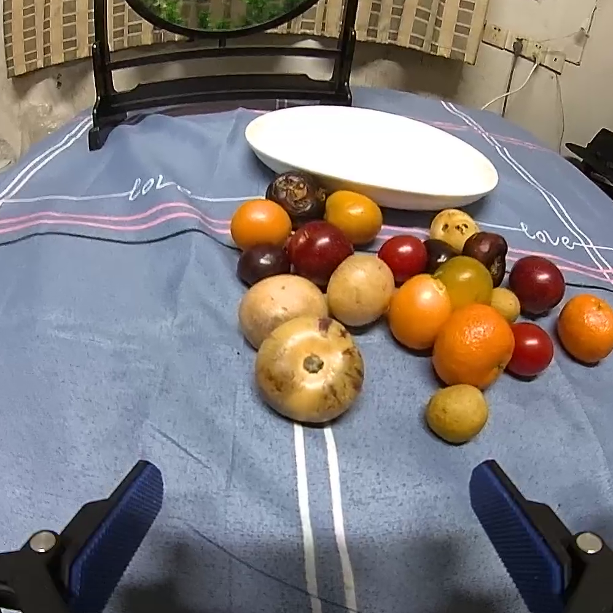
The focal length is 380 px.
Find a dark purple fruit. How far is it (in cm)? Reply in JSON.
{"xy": [265, 260], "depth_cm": 20.8}
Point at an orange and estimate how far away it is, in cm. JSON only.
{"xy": [473, 346], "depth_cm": 16.3}
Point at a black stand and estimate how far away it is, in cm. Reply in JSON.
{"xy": [111, 107], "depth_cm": 39.1}
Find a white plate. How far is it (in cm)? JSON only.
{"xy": [405, 163], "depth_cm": 36.3}
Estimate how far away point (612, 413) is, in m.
0.18
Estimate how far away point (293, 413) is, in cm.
15.5
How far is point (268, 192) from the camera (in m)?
0.26
